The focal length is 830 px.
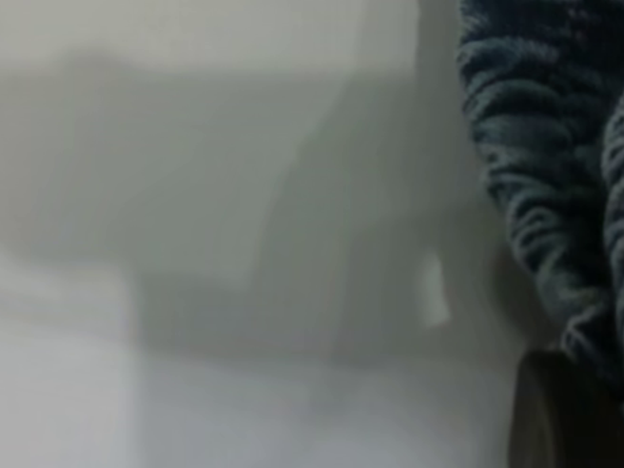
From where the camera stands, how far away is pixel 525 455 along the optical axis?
0.121m

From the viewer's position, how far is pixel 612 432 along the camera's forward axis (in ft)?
0.335

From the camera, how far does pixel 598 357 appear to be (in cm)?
12.1

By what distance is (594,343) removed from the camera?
123 millimetres

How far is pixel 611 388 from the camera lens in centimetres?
11.3

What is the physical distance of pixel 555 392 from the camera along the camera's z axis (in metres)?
0.111
